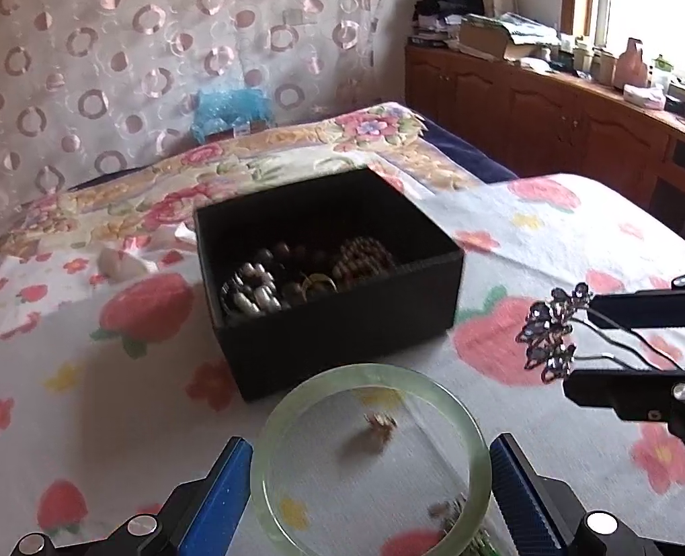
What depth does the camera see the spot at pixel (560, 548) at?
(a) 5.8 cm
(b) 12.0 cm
a

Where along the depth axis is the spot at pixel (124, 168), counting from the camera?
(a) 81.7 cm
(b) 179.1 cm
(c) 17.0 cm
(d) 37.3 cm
b

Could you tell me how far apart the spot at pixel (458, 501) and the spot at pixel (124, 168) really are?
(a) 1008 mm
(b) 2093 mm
b

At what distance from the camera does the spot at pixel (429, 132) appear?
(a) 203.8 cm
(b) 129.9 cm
b

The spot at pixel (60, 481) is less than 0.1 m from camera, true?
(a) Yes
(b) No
b

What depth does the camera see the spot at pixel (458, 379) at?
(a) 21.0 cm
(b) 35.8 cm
a

